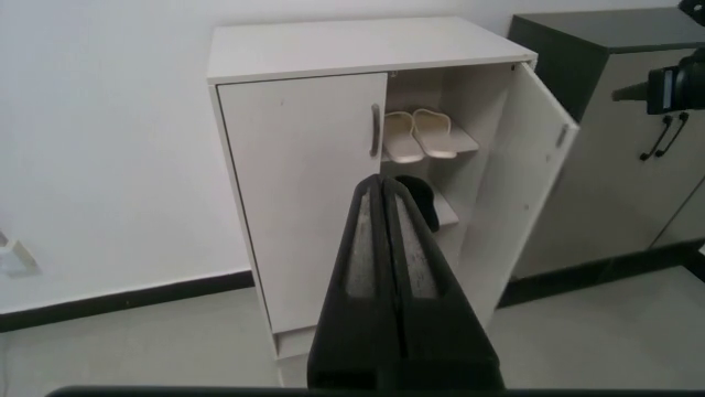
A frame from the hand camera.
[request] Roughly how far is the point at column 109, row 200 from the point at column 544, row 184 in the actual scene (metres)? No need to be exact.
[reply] approx 0.92 metres
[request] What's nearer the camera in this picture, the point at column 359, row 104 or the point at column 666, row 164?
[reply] The point at column 359, row 104.
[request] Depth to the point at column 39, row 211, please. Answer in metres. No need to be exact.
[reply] Roughly 0.82 metres.
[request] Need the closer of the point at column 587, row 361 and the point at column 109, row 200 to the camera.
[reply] It's the point at column 109, row 200.
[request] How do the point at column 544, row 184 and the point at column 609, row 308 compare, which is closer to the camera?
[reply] The point at column 544, row 184 is nearer the lens.
